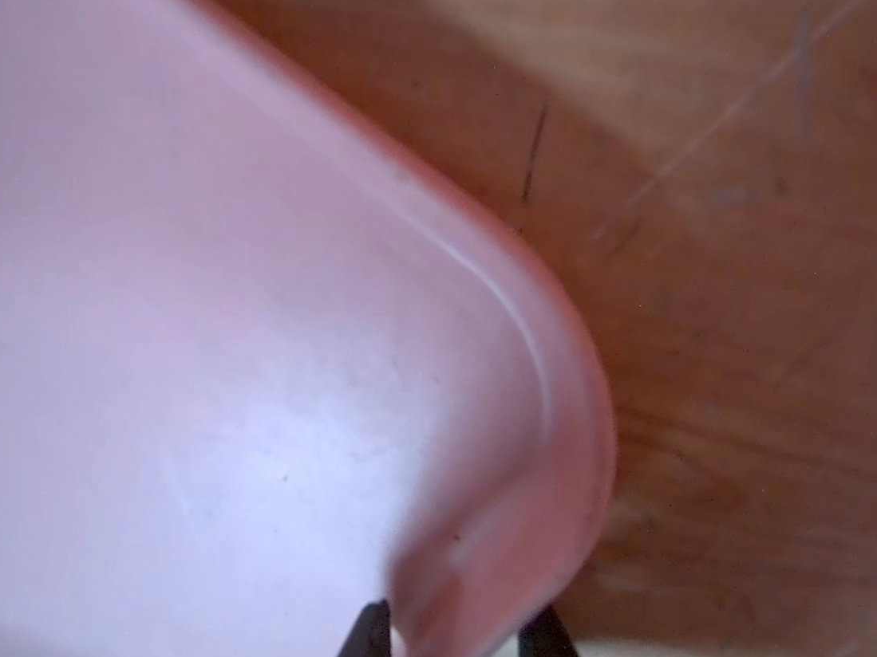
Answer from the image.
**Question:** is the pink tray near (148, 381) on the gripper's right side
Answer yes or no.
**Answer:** No

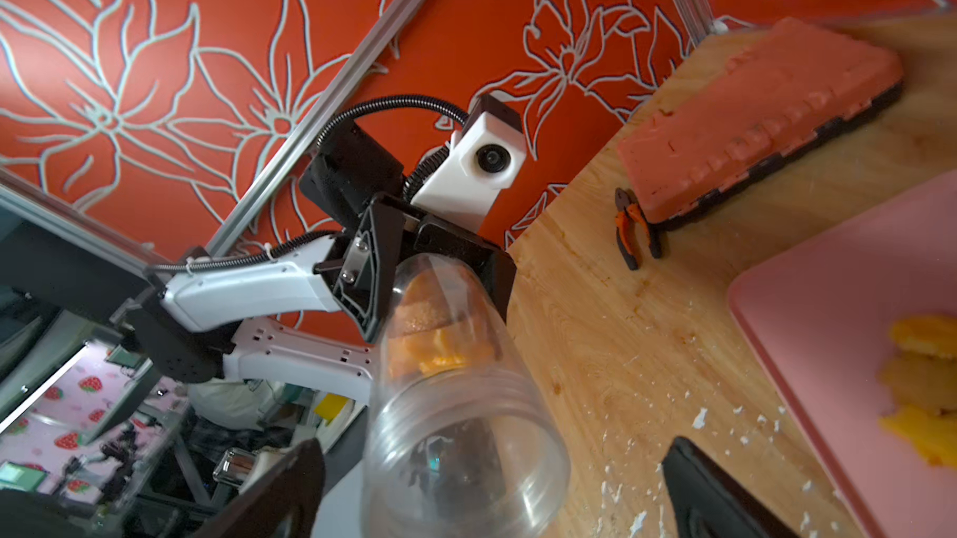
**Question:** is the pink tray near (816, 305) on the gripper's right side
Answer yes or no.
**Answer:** Yes

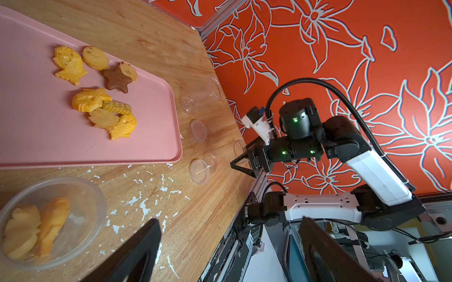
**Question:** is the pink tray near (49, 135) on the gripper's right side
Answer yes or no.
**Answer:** No

